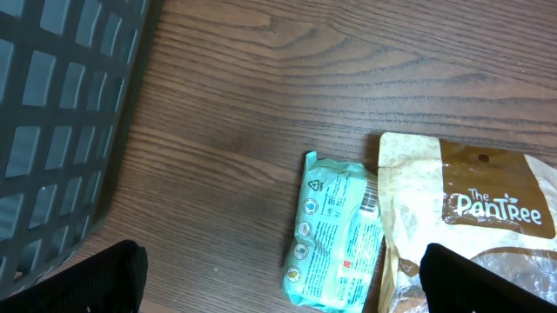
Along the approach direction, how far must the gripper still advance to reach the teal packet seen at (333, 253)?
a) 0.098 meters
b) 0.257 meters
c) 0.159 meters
a
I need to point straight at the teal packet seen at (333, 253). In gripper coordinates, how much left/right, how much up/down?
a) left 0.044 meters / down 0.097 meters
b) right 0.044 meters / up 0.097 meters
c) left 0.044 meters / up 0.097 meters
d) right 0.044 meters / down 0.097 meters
d
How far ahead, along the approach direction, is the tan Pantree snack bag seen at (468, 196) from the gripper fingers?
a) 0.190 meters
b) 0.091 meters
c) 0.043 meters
b
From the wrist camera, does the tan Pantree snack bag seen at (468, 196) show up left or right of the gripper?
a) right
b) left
a
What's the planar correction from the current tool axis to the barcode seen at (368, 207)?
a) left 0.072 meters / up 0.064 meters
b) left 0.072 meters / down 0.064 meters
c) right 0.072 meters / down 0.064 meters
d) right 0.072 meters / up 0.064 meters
c
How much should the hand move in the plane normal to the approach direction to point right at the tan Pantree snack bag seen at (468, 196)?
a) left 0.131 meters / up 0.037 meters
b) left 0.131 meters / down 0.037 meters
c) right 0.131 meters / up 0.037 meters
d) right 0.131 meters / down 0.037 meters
d
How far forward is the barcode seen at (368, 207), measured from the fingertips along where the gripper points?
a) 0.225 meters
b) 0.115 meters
b
